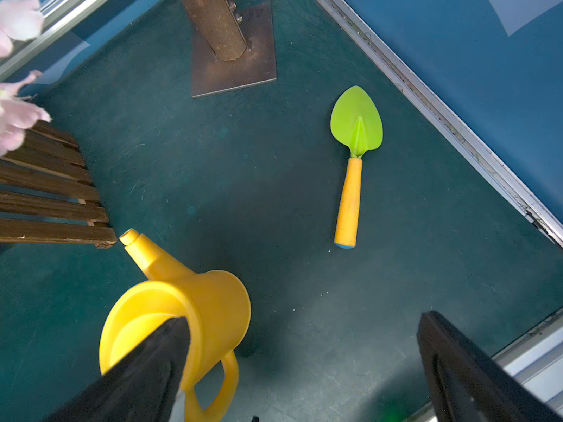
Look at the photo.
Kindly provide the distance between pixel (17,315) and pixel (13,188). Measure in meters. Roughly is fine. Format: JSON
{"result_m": 0.21}
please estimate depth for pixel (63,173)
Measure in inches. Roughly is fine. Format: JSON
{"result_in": 14}
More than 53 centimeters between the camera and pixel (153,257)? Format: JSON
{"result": false}
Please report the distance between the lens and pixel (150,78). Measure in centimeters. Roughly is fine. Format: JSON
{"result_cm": 42}
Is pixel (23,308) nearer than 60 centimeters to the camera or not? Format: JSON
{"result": true}
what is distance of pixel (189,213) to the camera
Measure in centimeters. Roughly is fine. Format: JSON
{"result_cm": 36}
